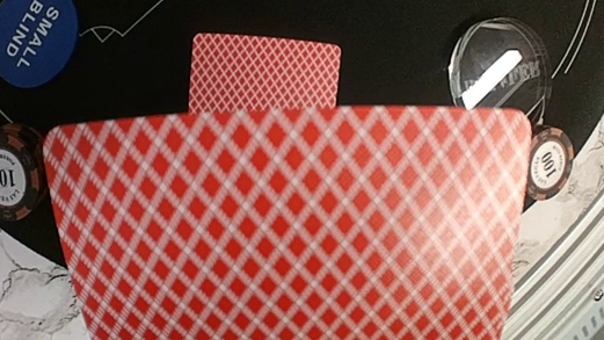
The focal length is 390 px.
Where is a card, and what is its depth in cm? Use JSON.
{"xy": [242, 72], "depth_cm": 15.9}
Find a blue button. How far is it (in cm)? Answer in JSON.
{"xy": [34, 30], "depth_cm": 13.4}
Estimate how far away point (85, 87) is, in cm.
14.9
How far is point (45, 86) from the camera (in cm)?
14.6
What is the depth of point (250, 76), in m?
0.16
